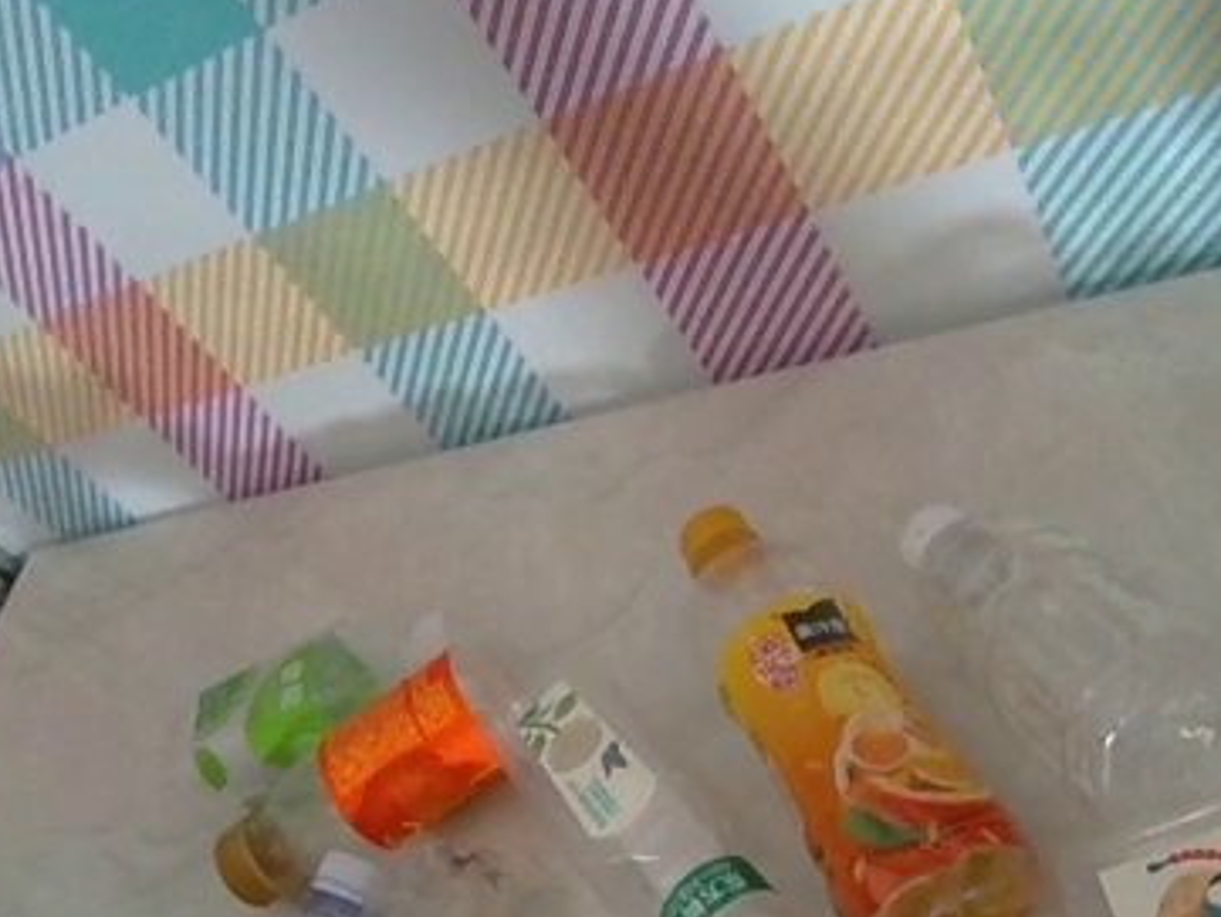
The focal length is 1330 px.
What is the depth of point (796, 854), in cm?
49.0
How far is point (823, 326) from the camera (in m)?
0.63
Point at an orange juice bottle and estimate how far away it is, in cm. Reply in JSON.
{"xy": [931, 874], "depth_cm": 39.9}
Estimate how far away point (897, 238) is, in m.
0.58
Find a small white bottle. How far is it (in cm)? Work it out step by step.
Location: (1148, 712)
Opposite edges: (1021, 736), (1128, 580)
Apparent size = √((1128 - 1021)² + (736 - 580)²) = 189 px
Actual size ≈ 5.9 cm
Depth = focal length × actual size / apparent size = 1330 × 5.9 / 189 = 41.5 cm
